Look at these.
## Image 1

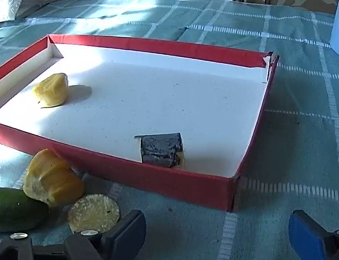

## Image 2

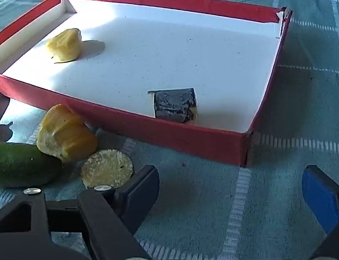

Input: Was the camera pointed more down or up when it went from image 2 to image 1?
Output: Up
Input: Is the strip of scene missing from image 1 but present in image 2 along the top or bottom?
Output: Bottom
